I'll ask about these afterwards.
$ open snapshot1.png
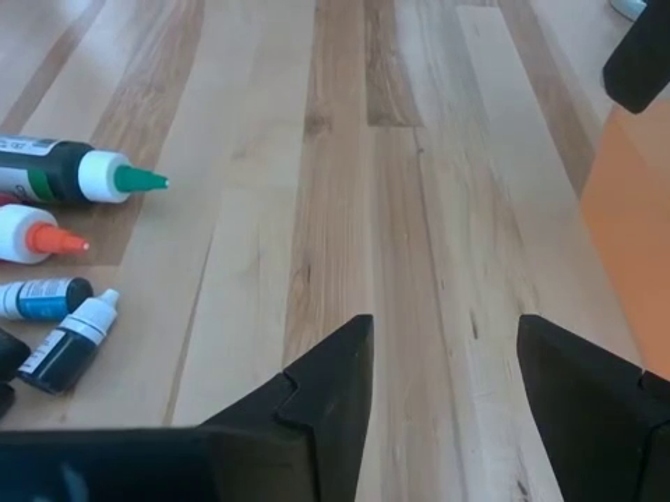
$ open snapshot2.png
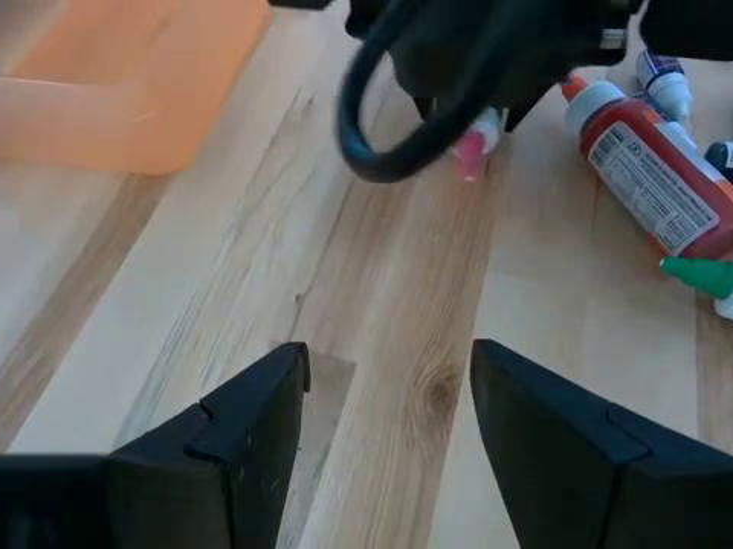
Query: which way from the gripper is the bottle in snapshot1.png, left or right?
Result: Left.
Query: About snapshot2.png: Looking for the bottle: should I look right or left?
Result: Right.
